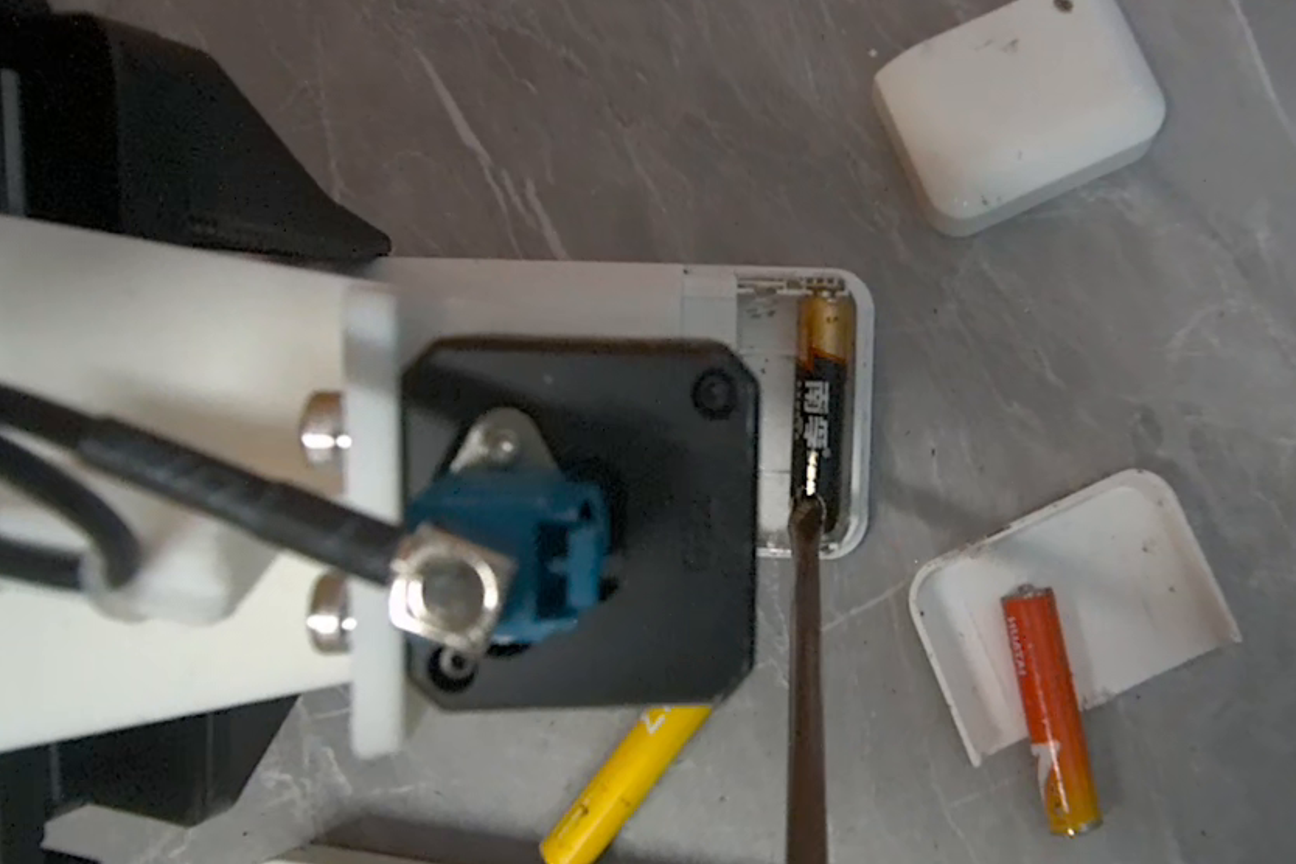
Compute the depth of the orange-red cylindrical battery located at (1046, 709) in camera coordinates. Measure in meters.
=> 0.197 meters
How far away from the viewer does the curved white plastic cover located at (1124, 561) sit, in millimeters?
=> 207 millimeters
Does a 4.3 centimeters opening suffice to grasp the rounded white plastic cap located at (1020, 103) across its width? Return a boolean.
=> false
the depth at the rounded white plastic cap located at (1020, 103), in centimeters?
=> 21.6 centimeters
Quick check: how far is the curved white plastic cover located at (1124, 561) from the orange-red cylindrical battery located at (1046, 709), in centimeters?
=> 3.2 centimeters
